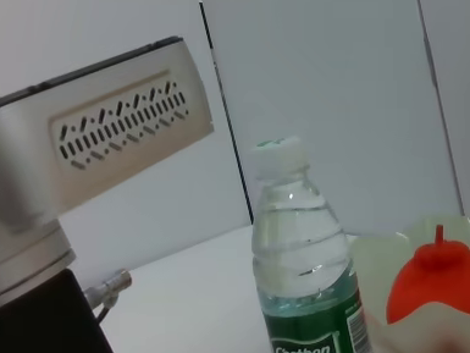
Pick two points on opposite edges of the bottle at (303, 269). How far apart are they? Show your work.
Physical size ≈ 5.8 cm
Opposite edges: (255, 280), (352, 259)
Size in the image = √((352 - 255)² + (280 - 259)²) = 99 px
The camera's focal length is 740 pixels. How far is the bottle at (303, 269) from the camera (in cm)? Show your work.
Depth = focal length × physical size / size in the image = 740 × 5.8 / 99 = 43.4 cm
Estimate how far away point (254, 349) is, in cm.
59.9
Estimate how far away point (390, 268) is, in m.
0.611
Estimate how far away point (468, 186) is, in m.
0.695
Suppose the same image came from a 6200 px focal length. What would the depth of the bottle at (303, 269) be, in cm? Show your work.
Depth = focal length × physical size / size in the image = 6200 × 5.8 / 99 = 363.2 cm
